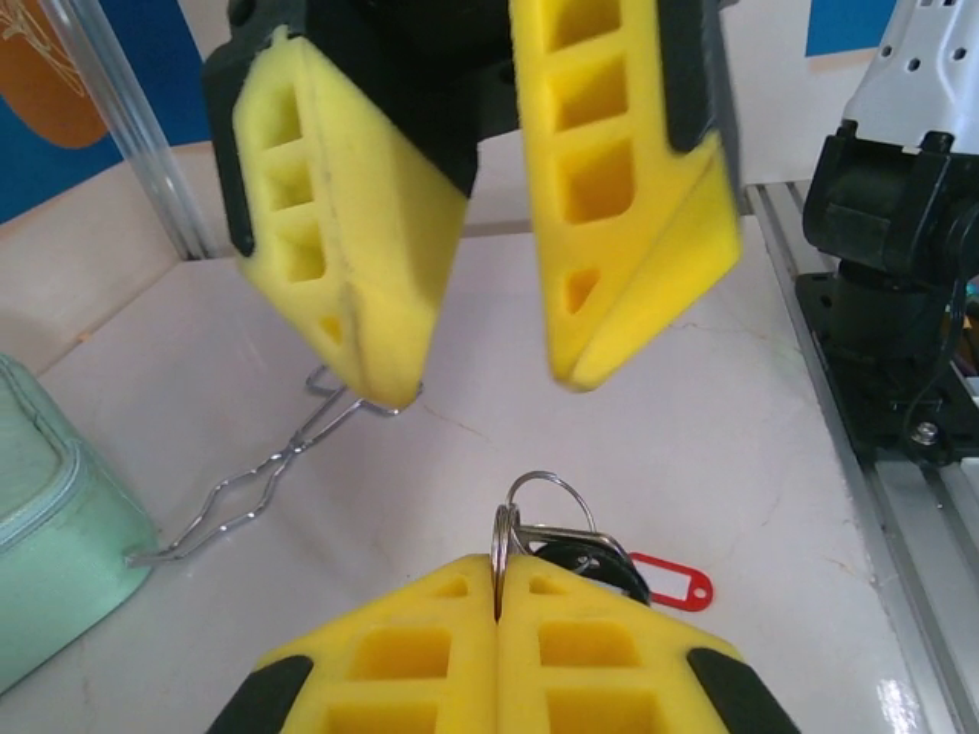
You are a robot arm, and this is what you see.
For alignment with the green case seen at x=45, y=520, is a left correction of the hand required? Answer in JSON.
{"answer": true}

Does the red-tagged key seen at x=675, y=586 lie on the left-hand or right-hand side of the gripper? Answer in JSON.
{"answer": "right"}

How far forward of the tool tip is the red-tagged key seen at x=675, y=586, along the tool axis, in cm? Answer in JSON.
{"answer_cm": 15.2}

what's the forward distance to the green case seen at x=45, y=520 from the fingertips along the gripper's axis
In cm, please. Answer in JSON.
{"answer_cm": 16.9}

